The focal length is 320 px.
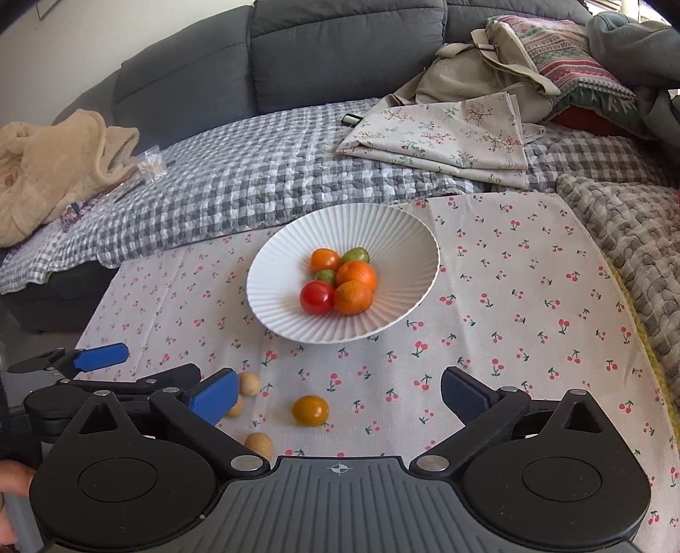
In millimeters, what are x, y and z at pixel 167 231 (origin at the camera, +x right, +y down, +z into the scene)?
(-319, -117, 515)

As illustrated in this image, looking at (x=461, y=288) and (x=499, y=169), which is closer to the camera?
(x=461, y=288)

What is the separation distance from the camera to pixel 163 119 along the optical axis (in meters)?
0.839

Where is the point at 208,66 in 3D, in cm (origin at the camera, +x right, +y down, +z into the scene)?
(-42.5, -73.2, 75.7)

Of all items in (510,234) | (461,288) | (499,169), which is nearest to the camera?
(461,288)

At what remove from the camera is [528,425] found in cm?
7.4

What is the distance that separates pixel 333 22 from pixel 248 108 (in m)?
0.381

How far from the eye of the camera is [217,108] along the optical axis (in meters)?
0.821

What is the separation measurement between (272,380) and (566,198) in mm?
464

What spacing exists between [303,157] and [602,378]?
540 millimetres

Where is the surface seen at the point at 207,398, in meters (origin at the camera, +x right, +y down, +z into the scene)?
(-0.046, 0.035, 0.098)

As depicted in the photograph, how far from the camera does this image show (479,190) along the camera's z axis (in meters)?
0.428

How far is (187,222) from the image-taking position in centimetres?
50.6

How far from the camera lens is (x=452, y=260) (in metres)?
0.367

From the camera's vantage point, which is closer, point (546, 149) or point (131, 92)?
point (546, 149)

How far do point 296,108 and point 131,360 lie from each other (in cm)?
77.7

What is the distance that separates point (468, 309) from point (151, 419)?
30.8 cm

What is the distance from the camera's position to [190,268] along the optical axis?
1.555 ft

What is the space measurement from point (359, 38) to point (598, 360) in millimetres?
896

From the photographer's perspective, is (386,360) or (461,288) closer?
(386,360)

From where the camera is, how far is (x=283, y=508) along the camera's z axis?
1.78 inches

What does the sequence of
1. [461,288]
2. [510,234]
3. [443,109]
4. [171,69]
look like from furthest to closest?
[171,69] → [443,109] → [510,234] → [461,288]

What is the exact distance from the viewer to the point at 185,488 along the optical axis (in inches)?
1.79
